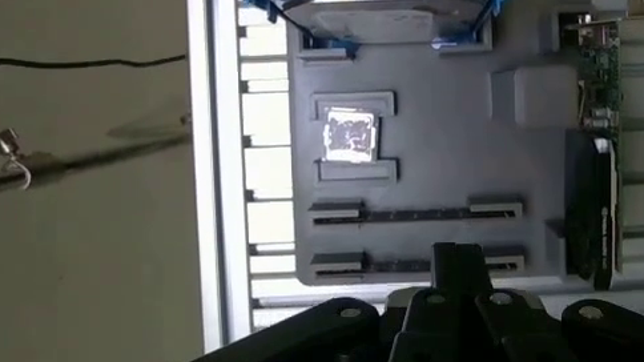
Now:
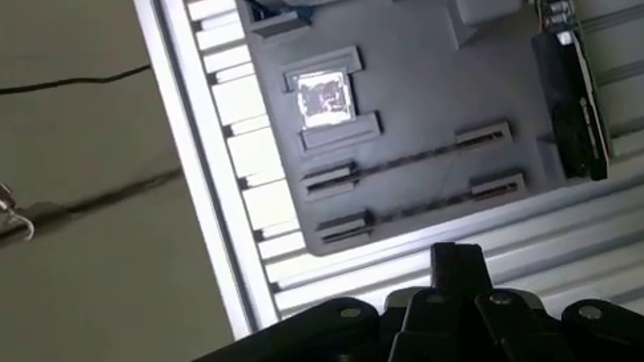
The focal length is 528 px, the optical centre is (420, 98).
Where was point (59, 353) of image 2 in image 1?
[12, 279]
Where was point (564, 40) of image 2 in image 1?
[601, 147]
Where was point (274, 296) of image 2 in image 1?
[253, 311]
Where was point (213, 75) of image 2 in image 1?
[246, 83]
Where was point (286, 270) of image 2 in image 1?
[271, 289]
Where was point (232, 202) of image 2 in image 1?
[234, 212]
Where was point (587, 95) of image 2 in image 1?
[610, 206]
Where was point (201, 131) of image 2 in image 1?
[221, 136]
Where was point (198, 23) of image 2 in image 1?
[244, 29]
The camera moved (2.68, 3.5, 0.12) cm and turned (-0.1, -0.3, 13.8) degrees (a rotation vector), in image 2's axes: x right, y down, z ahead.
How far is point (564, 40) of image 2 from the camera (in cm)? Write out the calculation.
Match in image 1: (601, 147)
Lens distortion: small
Without the rotation = (601, 147) rotated by (0.1, 0.3, -13.8) degrees = (610, 101)
Disparity in y = 101 - 40 = 61 px
Pixels from centre = 101 - 98 = 3 px
Depth = (focal length * move down - pixels from centre * move ahead) / disparity = (528 * 3.5 - 3 * 0.12) / 61 = (1848 - 0.36) / 61 = 1847.64 / 61 = 30.3 cm
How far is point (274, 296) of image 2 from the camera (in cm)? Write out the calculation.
Match in image 1: (253, 311)
Lens distortion: small
Without the rotation = (253, 311) rotated by (0.1, 0.3, -13.8) degrees = (311, 343)
Disparity in y = 343 - 296 = 47 px
Pixels from centre = 343 - 98 = 245 px
Depth = (focal length * move down - pixels from centre * move ahead) / disparity = (528 * 3.5 - 245 * 0.12) / 47 = (1848 - 29.4) / 47 = 1818.6 / 47 = 38.7 cm
